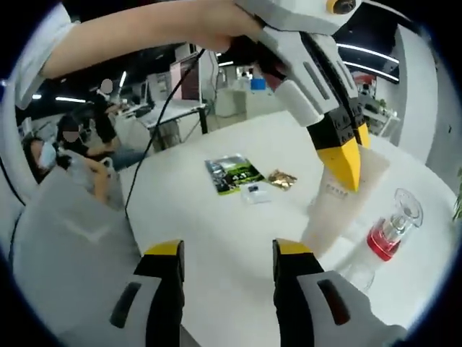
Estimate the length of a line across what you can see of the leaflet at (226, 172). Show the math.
Actual size ~ 12.0 cm
Endpoints: (211, 179), (251, 163)
Size in pixels = sqrt((251 - 211)**2 + (179 - 163)**2) = 43 px
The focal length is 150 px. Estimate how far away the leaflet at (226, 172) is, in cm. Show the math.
Depth = focal length * actual size / size in pixels = 150 * 12.0 / 43 = 41.9 cm
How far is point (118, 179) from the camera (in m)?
0.429
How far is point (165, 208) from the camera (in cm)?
31.0
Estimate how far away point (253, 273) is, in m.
0.185
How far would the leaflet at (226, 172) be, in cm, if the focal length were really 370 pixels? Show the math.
Depth = focal length * actual size / size in pixels = 370 * 12.0 / 43 = 103.3 cm
